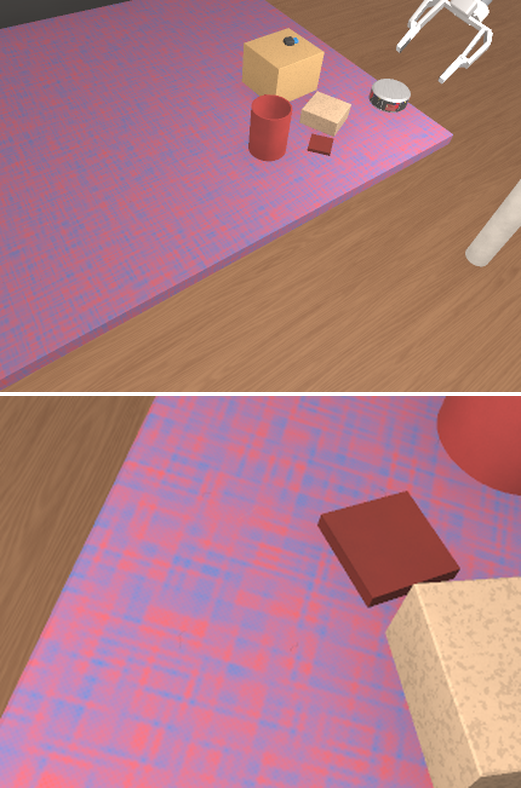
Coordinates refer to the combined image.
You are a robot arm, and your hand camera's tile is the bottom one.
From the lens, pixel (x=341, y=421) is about 14.4 in away.
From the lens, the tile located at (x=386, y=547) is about 12.5 in away.
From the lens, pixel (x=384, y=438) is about 14.4 in away.
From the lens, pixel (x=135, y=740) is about 10.2 in away.
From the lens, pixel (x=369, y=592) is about 11.9 in away.
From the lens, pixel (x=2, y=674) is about 44.3 in away.
